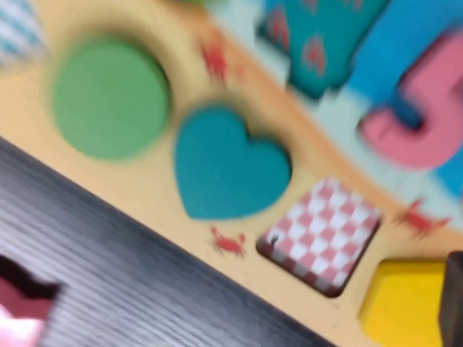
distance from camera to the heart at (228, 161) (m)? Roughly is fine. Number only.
0.16
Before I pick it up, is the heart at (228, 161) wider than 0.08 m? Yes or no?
no
